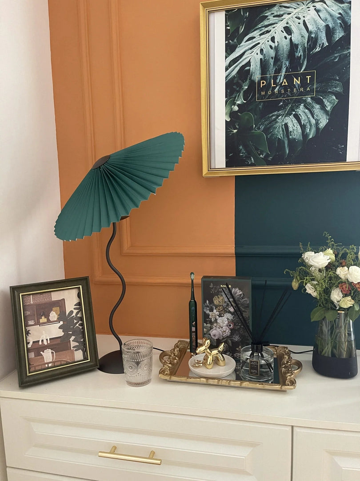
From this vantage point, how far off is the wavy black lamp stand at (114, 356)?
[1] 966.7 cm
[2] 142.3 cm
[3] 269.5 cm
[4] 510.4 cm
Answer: [2]
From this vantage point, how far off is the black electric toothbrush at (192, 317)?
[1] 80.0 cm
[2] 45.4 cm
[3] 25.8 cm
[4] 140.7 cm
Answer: [4]
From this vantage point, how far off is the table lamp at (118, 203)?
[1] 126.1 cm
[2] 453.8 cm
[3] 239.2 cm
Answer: [1]
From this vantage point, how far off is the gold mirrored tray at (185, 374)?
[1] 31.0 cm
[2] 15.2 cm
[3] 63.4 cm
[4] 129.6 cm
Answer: [4]
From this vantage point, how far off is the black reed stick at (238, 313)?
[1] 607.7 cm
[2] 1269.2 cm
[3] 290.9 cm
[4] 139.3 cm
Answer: [4]
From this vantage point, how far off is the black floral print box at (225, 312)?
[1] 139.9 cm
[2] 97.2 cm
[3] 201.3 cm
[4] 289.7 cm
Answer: [1]
